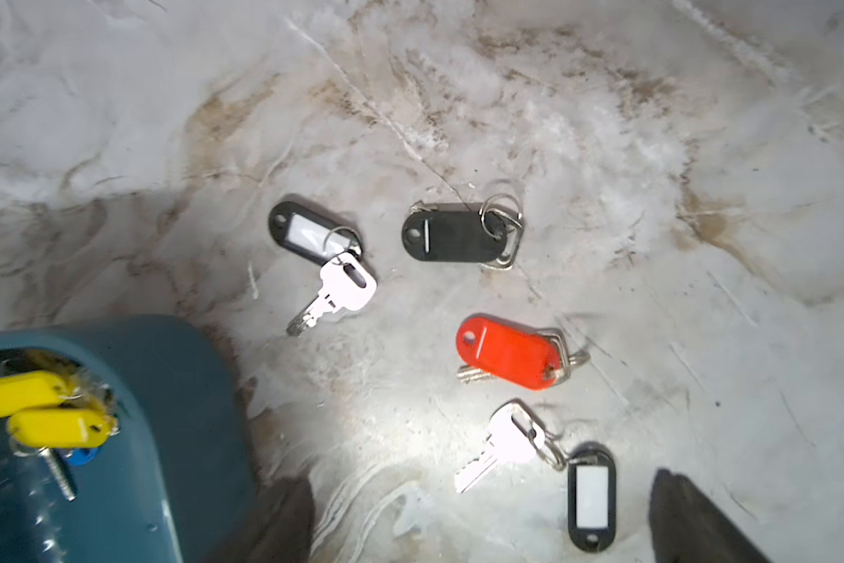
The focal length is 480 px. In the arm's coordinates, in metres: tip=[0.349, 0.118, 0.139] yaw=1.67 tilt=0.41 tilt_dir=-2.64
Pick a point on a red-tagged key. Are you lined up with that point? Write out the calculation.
Red-tagged key: at (501, 350)
Where the gripper would land: (533, 319)
Gap right in the picture ~ -0.014 m
Gap up in the picture ~ -0.013 m
Picture right, in the arm's axes = (cos(yaw), sin(yaw)) = (cos(1.67), sin(1.67)) = (-0.099, 0.995)
Picture up, in the arm's axes = (-sin(yaw), cos(yaw)) = (-0.995, -0.099)
Move = gap right * picture right + gap up * picture up = -0.014 * (-0.099, 0.995) + (-0.013) * (-0.995, -0.099) = (0.014, -0.013) m
New position = tip + move = (0.349, 0.118) + (0.014, -0.013) = (0.363, 0.105) m
Length of the move = sqrt(0.014**2 + (-0.013)**2) = 0.019 m
Lined up (within 0.02 m)? 0.019 < 0.02, so yes
